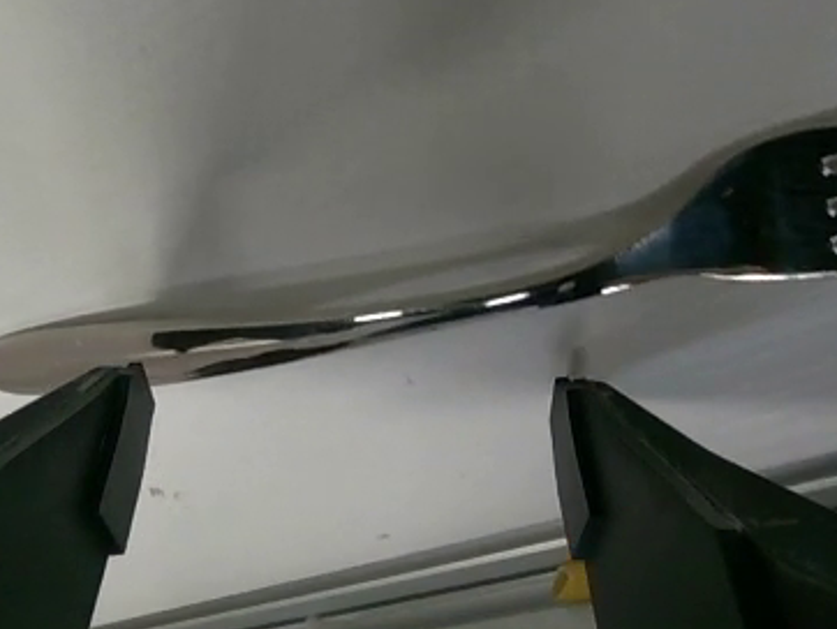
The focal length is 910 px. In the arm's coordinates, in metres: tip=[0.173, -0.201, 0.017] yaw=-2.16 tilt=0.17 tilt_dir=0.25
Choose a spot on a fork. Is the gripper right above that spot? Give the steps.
Fork: pixel (810, 202)
Going straight down, the gripper lands at: (353, 350)
Error right in the picture ≈ 0.062 m
Error up in the picture ≈ 0.043 m
Picture right, in the arm's axes = (cos(yaw), sin(yaw)) = (cos(-2.16), sin(-2.16)) = (-0.556, -0.831)
Picture up, in the arm's axes = (-sin(yaw), cos(yaw)) = (0.831, -0.556)
Move = error right · picture right + error up · picture up = 0.062 · (-0.556, -0.831) + 0.043 · (0.831, -0.556) = (0.001, -0.075) m
Target = tip + move = (0.173, -0.201) + (0.001, -0.075) = (0.174, -0.276) m
Length of the move = √(0.001² + (-0.075)²) = 0.075 m
Lined up (within 0.02 m)? 0.075 ≥ 0.02, so no
